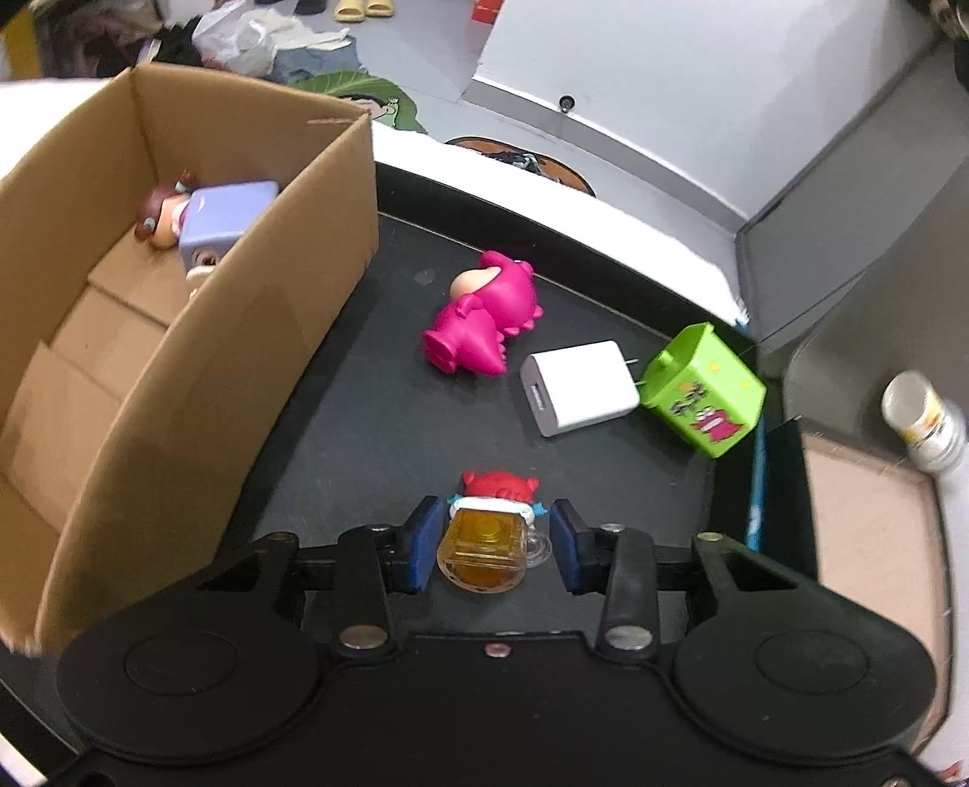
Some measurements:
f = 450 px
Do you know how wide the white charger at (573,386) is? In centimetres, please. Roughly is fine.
5 cm
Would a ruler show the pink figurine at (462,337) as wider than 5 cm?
no
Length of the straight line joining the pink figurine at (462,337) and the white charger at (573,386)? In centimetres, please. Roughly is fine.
6 cm
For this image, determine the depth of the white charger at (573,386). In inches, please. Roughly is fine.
8 in
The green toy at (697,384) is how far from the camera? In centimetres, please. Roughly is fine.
20 cm
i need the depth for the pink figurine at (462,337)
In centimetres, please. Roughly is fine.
20 cm
